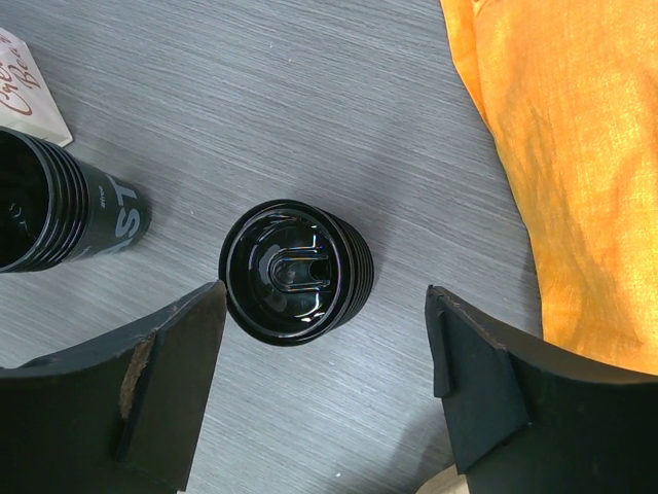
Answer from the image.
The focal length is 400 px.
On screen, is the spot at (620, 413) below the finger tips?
yes
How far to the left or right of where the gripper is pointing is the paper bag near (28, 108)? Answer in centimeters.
left 24.8
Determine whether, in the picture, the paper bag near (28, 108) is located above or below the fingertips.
above
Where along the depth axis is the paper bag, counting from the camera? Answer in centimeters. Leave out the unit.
32.9
